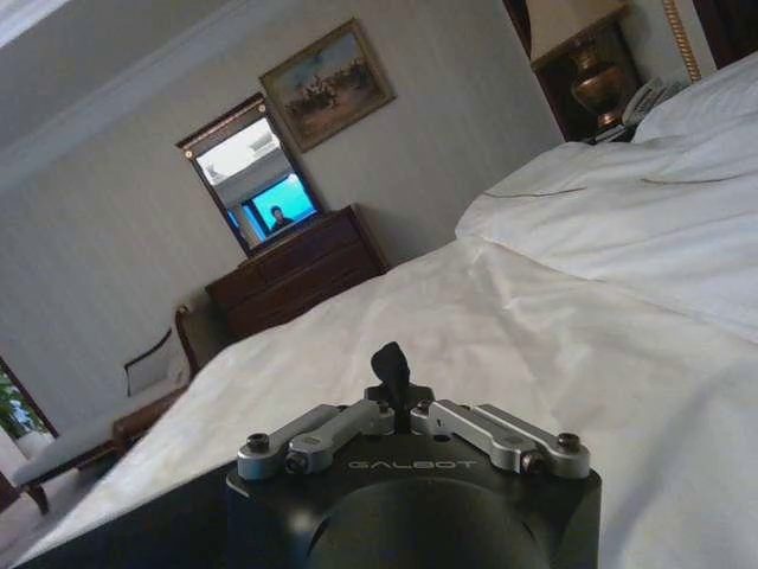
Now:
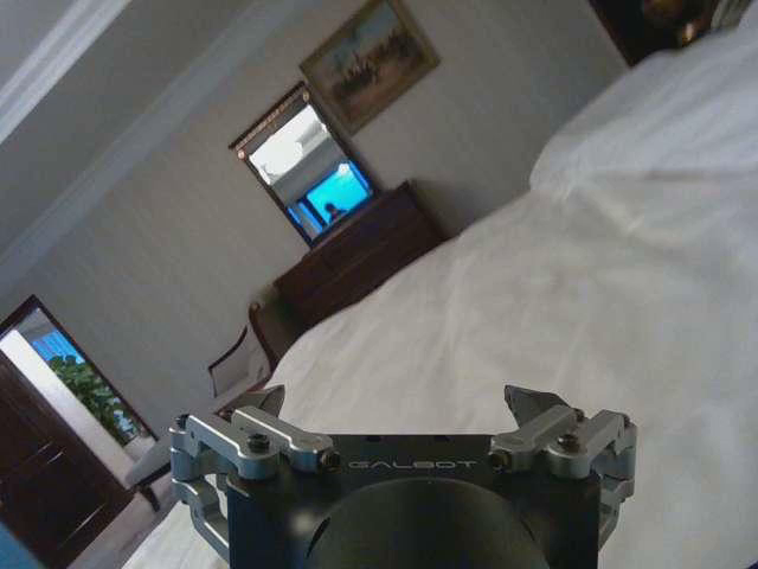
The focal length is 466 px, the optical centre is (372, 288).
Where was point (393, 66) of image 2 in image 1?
[351, 94]
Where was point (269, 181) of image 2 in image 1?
[214, 183]
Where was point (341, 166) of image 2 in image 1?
[291, 176]
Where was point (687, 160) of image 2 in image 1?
[556, 258]
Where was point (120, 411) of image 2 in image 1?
[17, 402]
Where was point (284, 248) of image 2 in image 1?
[221, 253]
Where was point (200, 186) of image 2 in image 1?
[141, 179]
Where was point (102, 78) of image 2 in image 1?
[48, 55]
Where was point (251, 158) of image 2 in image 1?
[198, 159]
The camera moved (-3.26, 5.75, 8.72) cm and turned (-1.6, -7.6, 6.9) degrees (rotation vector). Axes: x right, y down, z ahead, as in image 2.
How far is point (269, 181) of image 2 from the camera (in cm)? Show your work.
Match in image 1: (214, 183)
Lens distortion: small
Corrected for the turn = (214, 183) rotated by (1.6, 7.6, -6.9) degrees = (268, 189)
Disparity in y = 189 - 181 = 8 px, too small to triangulate
Estimated depth ≈ 351.8 cm
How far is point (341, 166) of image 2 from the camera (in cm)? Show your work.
Match in image 1: (291, 176)
Lens distortion: small
Corrected for the turn = (291, 176) rotated by (1.6, 7.6, -6.9) degrees = (340, 171)
Disparity in y = 171 - 166 = 5 px, too small to triangulate
Estimated depth ≈ 342.6 cm
